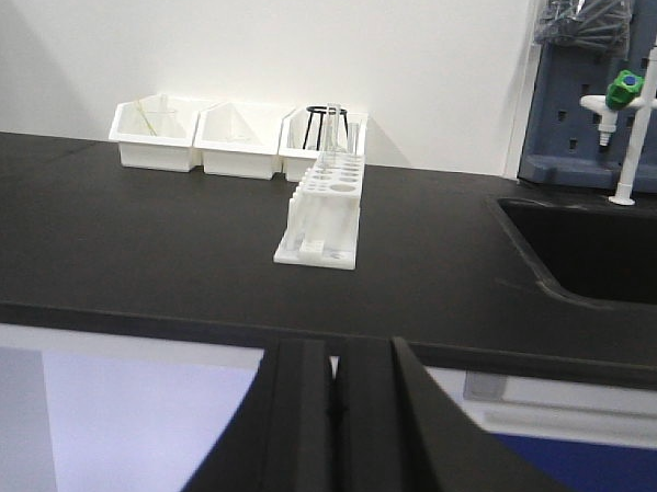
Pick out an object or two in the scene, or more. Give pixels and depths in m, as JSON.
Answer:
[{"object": "tap", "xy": [632, 92], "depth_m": 0.784}, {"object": "sink", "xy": [607, 246], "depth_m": 0.994}]

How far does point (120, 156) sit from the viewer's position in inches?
43.41

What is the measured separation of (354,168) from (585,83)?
63.2cm

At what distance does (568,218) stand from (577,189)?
131mm

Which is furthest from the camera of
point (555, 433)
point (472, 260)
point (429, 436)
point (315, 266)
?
point (472, 260)

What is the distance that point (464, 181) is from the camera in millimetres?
1111

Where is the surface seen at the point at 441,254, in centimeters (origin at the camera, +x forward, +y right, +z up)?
(72.1, 15.0, -1.2)

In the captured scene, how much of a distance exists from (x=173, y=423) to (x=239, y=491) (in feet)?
3.304

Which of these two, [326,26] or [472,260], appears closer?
[472,260]

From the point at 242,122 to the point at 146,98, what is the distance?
202mm

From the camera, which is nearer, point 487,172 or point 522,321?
point 522,321

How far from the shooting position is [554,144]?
113.5 cm

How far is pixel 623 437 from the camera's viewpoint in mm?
545

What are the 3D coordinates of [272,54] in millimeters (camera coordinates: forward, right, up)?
(1146, -118, 407)

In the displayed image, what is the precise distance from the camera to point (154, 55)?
3.828 feet

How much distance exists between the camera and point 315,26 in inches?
44.07

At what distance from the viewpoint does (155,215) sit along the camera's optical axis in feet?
2.573

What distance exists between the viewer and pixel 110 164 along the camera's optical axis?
1.036 metres
